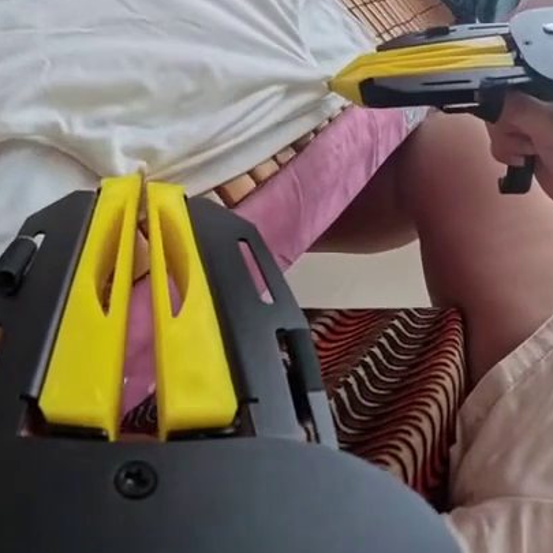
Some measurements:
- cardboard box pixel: cardboard box not visible
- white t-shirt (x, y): (10, 14)
